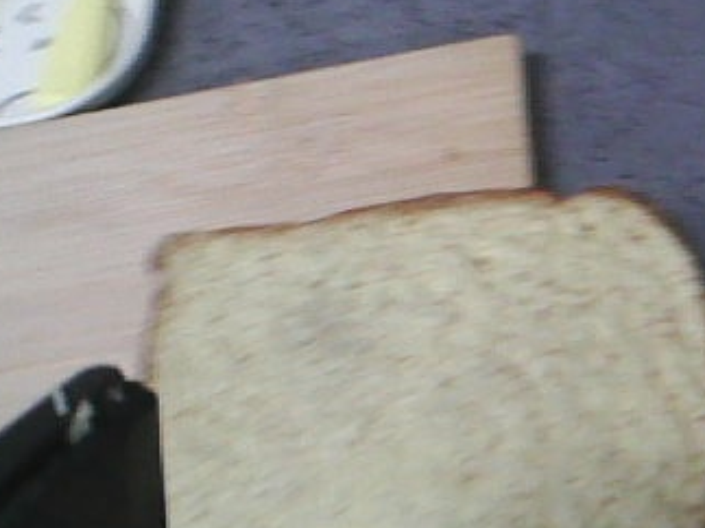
Q1. What distance is the bread from the robot's fingertips?
A1. 14.6 cm from the fingertips.

